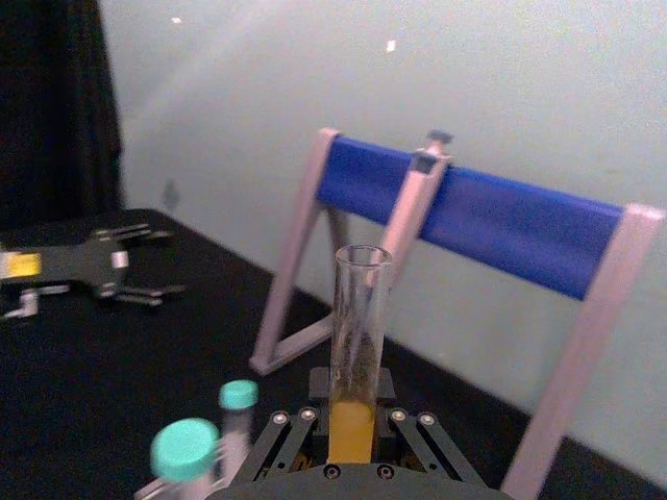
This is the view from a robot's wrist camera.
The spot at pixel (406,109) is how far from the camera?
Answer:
That's 46.8 cm.
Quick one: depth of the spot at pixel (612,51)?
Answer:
It's 33.8 cm away.
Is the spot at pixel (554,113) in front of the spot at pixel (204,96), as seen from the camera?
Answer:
yes
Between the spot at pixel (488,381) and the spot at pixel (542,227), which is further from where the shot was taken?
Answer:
The spot at pixel (488,381), by depth.
